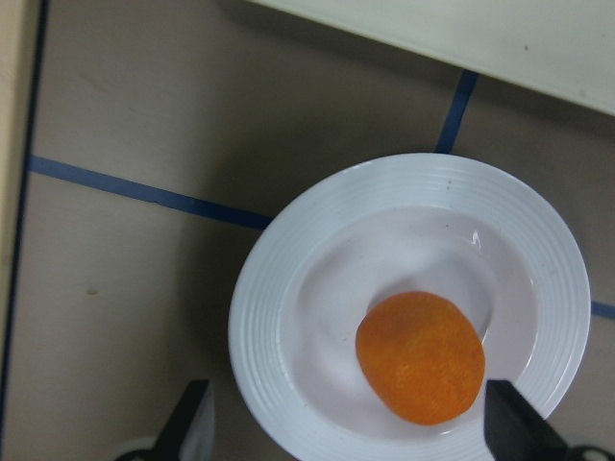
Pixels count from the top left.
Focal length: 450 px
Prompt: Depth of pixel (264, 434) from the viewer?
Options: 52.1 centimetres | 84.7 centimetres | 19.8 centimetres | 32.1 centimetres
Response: 32.1 centimetres

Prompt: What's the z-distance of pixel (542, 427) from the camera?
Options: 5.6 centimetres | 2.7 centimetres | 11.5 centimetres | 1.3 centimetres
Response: 11.5 centimetres

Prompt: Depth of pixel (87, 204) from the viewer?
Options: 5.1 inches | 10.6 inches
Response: 10.6 inches

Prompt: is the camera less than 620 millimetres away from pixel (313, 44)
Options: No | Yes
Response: Yes

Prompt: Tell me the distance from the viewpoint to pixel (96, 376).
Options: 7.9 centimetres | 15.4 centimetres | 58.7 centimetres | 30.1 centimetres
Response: 30.1 centimetres

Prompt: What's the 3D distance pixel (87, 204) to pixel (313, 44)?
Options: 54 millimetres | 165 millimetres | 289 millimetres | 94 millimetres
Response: 165 millimetres

